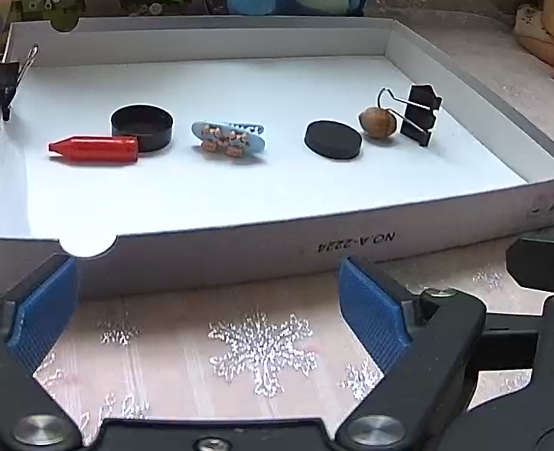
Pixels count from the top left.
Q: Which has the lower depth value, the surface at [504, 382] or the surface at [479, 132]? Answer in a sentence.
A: Pretty sure it's the surface at [504, 382].
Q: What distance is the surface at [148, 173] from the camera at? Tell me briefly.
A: 28.2 cm, roughly.
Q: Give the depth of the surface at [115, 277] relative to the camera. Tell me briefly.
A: 20.8 cm, roughly.
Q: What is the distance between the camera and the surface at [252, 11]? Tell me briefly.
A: Close to 39.8 cm.
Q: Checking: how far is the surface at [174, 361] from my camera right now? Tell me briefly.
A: About 20.2 cm.
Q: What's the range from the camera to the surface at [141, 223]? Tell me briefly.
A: Somewhere near 25.3 cm.
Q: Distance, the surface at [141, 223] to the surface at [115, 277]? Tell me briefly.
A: 4.9 cm
